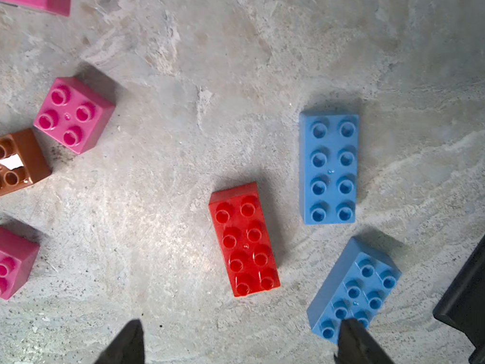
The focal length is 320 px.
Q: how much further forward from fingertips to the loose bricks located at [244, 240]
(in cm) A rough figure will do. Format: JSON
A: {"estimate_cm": 10}
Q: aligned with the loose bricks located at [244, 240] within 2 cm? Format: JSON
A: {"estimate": false}
